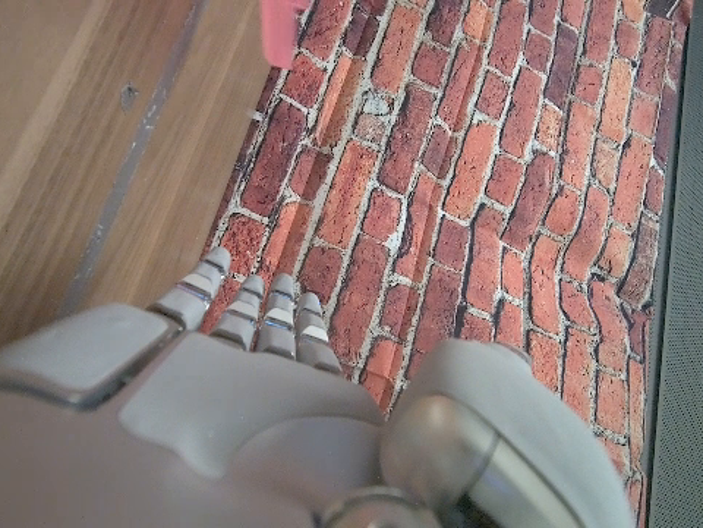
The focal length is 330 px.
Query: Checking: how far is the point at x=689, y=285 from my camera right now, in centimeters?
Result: 126.0
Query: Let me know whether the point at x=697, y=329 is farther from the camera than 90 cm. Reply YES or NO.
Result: YES
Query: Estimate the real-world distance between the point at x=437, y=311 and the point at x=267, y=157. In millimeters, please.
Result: 367
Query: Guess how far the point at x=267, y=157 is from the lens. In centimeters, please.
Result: 52.8
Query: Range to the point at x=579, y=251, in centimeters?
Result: 68.7
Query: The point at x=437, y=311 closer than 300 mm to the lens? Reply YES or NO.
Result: NO
